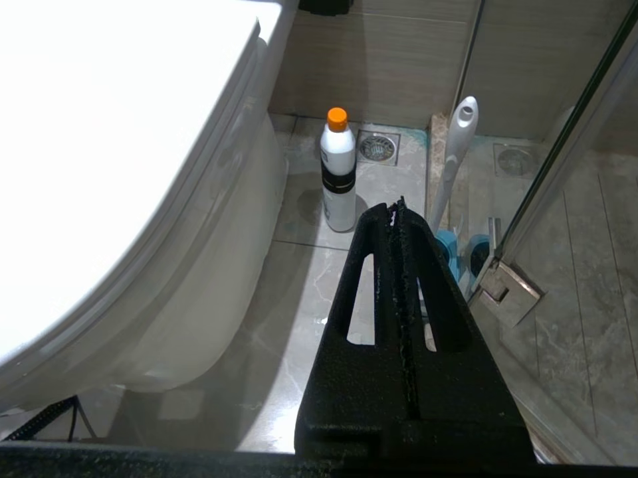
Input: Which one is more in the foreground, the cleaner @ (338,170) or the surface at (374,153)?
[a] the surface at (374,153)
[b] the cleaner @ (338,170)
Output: b
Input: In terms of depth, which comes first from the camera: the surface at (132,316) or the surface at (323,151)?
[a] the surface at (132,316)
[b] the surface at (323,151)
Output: a
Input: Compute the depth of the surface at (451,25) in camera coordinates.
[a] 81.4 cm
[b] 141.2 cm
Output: a
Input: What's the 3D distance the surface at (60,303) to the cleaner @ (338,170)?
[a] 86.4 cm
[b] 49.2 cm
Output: b
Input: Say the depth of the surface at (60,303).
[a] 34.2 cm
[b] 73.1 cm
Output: a
